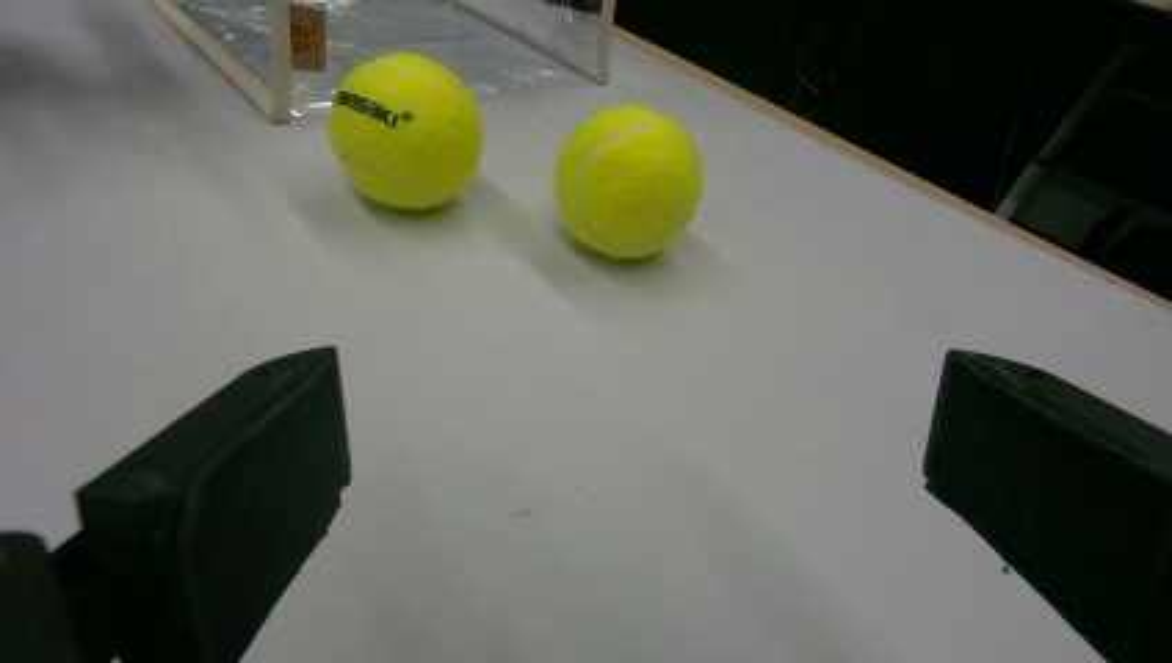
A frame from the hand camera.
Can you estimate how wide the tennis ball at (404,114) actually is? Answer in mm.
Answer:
63
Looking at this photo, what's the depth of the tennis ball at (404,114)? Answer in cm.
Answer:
24
